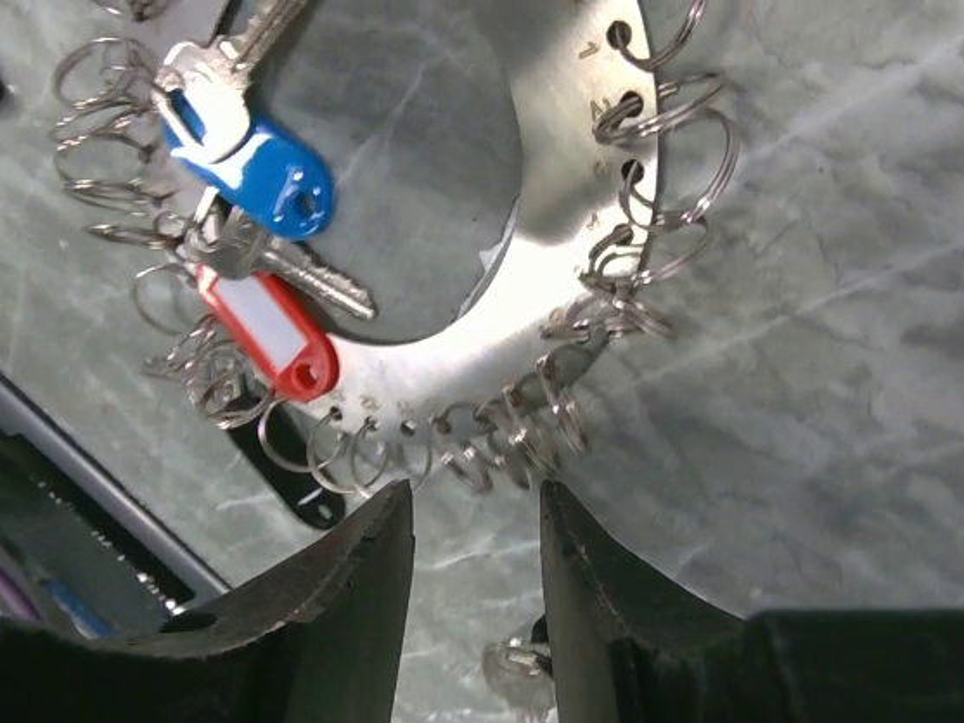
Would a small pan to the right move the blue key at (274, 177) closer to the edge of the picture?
yes
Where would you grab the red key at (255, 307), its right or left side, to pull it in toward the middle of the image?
right
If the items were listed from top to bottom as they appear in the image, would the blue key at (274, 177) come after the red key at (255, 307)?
no
